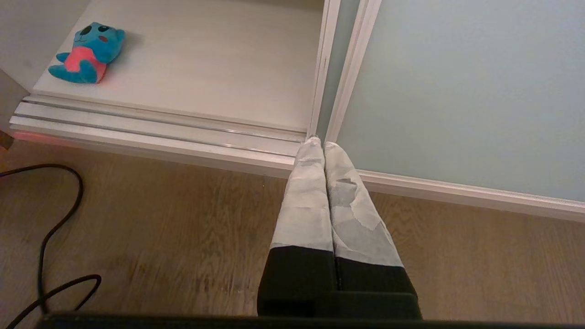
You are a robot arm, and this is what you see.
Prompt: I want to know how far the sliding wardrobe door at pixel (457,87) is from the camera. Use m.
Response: 0.427 meters

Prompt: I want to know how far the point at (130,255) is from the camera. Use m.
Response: 0.679 meters

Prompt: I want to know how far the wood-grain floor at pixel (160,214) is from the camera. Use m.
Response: 0.723 meters

